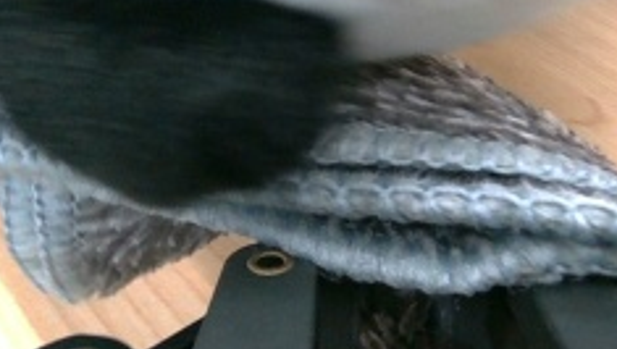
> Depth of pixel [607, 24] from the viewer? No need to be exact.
17 cm.
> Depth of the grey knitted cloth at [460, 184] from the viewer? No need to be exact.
7 cm.
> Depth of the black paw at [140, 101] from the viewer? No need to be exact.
6 cm.
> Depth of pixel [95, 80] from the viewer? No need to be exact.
6 cm.
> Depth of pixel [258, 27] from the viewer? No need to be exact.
6 cm.
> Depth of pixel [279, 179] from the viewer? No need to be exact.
7 cm.
